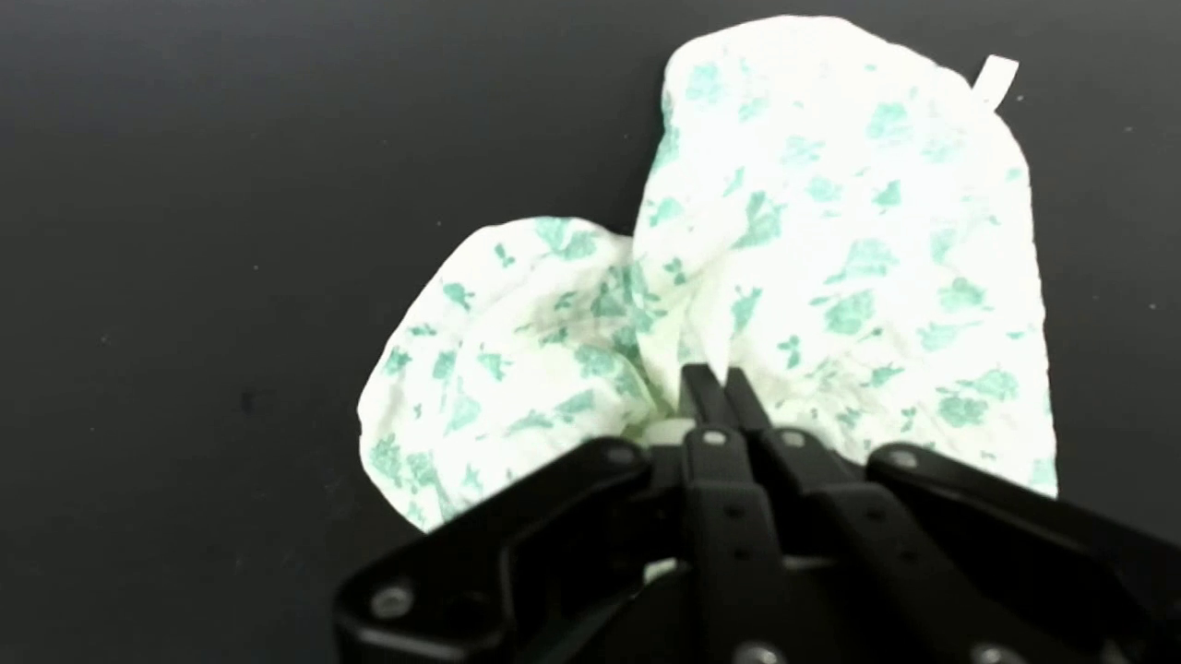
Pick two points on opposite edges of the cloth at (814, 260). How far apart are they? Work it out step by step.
Real size ≈ 18.1 cm
Endpoints: (429, 282), (1034, 249)
Size in the image = √((1034 - 429)² + (282 - 249)²) = 606 px
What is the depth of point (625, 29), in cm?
19.9
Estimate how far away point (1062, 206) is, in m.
0.21
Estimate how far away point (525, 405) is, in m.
0.20
